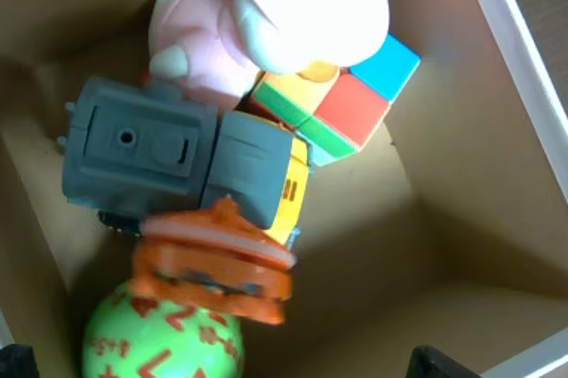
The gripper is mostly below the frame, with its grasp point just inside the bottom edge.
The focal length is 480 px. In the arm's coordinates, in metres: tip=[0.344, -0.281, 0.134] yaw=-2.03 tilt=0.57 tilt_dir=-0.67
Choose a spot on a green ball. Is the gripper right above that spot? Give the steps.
Green ball: at (165, 355)
Where the gripper would land: (181, 317)
Error right in the picture ≈ -0.006 m
Error up in the picture ≈ -0.013 m
Picture right, in the arm's axes = (cos(yaw), sin(yaw)) = (cos(-2.03), sin(-2.03)) = (-0.443, -0.896)
Picture up, in the arm's axes = (-sin(yaw), cos(yaw)) = (0.896, -0.443)
Move = error right * picture right + error up * picture up = -0.006 * (-0.443, -0.896) + (-0.013) * (0.896, -0.443) = (-0.009, 0.011) m
Target = tip + move = (0.344, -0.281) + (-0.009, 0.011) = (0.335, -0.270) m
Length of the move = sqrt((-0.009)^2 + 0.011^2) = 0.014 m
Lined up (within 0.02 m)? 0.014 < 0.02, so yes
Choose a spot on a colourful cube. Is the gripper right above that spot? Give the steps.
Colourful cube: at (384, 70)
Where the gripper would land: (181, 317)
Error right in the picture ≈ 0.081 m
Error up in the picture ≈ 0.098 m
Picture right, in the arm's axes = (cos(yaw), sin(yaw)) = (cos(-2.03), sin(-2.03)) = (-0.443, -0.896)
Picture up, in the arm's axes = (-sin(yaw), cos(yaw)) = (0.896, -0.443)
Move = error right * picture right + error up * picture up = 0.081 * (-0.443, -0.896) + 0.098 * (0.896, -0.443) = (0.052, -0.116) m
Target = tip + move = (0.344, -0.281) + (0.052, -0.116) = (0.396, -0.397) m
Length of the move = sqrt(0.052^2 + (-0.116)^2) = 0.127 m
Lined up (within 0.02 m)? 0.127 >= 0.02, so no
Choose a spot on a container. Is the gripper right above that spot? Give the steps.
Container: at (461, 248)
Where the gripper would land: (181, 317)
Error right in the picture ≈ 0.136 m
Error up in the picture ≈ 0.027 m
Picture right, in the arm's axes = (cos(yaw), sin(yaw)) = (cos(-2.03), sin(-2.03)) = (-0.443, -0.896)
Picture up, in the arm's axes = (-sin(yaw), cos(yaw)) = (0.896, -0.443)
Move = error right * picture right + error up * picture up = 0.136 * (-0.443, -0.896) + 0.027 * (0.896, -0.443) = (-0.036, -0.134) m
Target = tip + move = (0.344, -0.281) + (-0.036, -0.134) = (0.308, -0.415) m
Length of the move = sqrt((-0.036)^2 + (-0.134)^2) = 0.139 m
Lined up (within 0.02 m)? 0.139 >= 0.02, so no
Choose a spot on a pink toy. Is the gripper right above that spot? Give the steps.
Pink toy: at (300, 15)
Where the gripper would land: (181, 317)
Error right in the picture ≈ 0.034 m
Error up in the picture ≈ 0.099 m
Picture right, in the arm's axes = (cos(yaw), sin(yaw)) = (cos(-2.03), sin(-2.03)) = (-0.443, -0.896)
Picture up, in the arm's axes = (-sin(yaw), cos(yaw)) = (0.896, -0.443)
Move = error right * picture right + error up * picture up = 0.034 * (-0.443, -0.896) + 0.099 * (0.896, -0.443) = (0.074, -0.074) m
Target = tip + move = (0.344, -0.281) + (0.074, -0.074) = (0.418, -0.355) m
Length of the move = sqrt(0.074^2 + (-0.074)^2) = 0.105 m
Lined up (within 0.02 m)? 0.105 >= 0.02, so no
